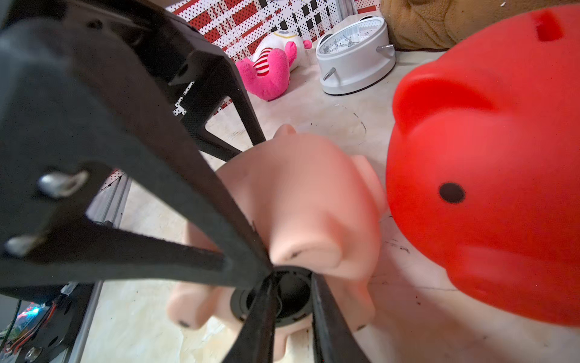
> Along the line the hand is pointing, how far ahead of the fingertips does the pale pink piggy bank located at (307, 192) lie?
Around 1.0 centimeters.
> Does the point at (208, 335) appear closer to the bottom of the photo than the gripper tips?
Yes.
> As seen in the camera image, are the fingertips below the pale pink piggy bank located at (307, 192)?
Yes.
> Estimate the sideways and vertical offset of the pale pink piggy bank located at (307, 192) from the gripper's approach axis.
Right: 0.6 centimeters, then up: 4.6 centimeters.
